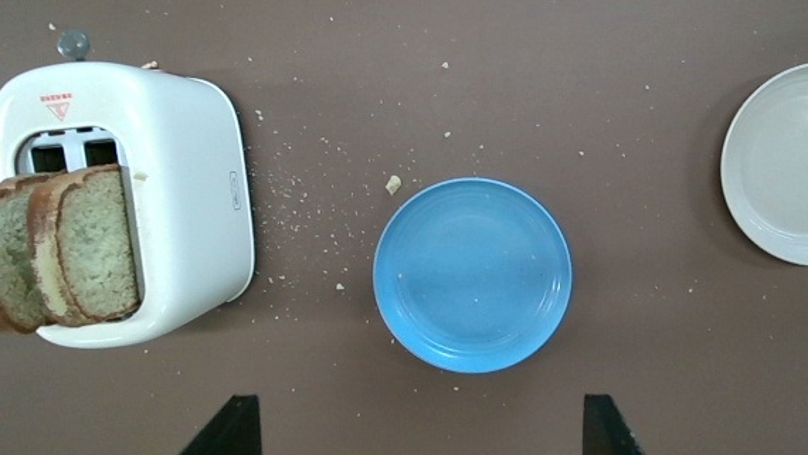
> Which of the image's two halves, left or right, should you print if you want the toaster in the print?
left
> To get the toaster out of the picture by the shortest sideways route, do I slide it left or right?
left
